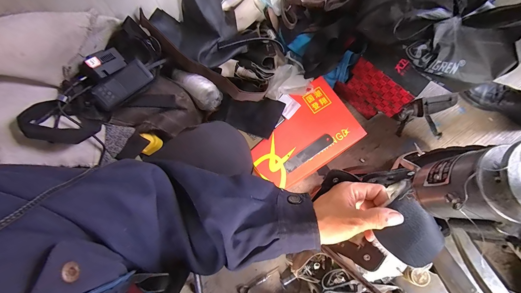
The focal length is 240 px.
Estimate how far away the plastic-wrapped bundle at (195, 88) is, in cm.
72.0
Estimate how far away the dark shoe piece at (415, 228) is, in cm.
29.6
